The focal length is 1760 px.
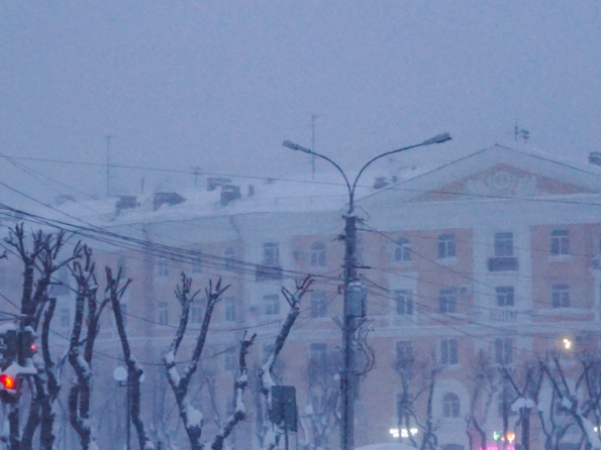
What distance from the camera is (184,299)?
5247 centimetres

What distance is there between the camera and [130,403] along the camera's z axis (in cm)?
4662

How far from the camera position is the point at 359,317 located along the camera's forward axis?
38.9 meters

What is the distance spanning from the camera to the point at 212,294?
57148 millimetres

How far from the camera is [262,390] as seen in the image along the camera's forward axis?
172ft

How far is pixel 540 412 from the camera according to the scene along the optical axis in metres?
70.7

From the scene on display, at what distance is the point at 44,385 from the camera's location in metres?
43.6

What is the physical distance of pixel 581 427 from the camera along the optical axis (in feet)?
218
